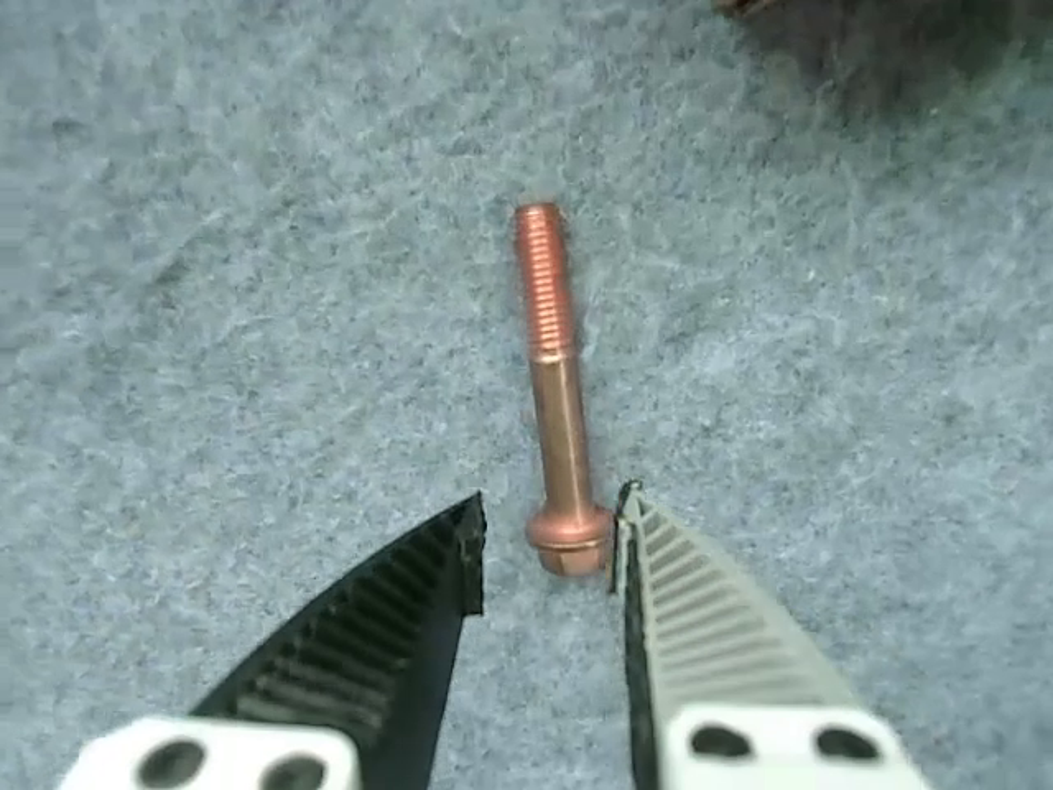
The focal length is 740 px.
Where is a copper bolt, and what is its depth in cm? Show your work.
Position in the image: (555, 379)
Endpoints: (554, 204), (570, 575)
Size in the image = sqrt((570 - 554)^2 + (575 - 204)^2) = 371 px
True size ≈ 7.4 cm
Depth = focal length * true size / size in the image = 740 * 7.4 / 371 = 14.8 cm
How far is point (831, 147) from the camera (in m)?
0.139
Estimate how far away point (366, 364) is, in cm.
15.8
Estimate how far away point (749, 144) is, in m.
0.140
